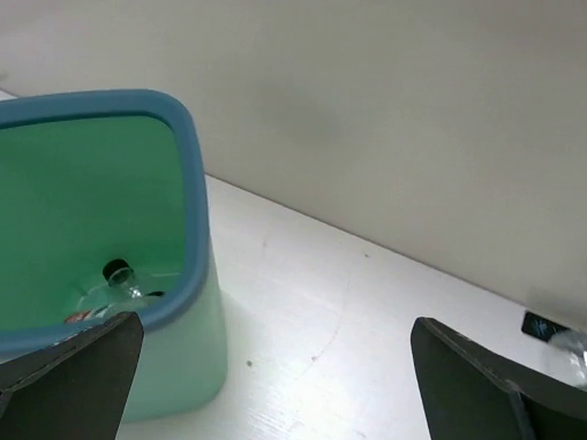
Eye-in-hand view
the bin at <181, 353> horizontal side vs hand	left
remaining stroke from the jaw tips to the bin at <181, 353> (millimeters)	89
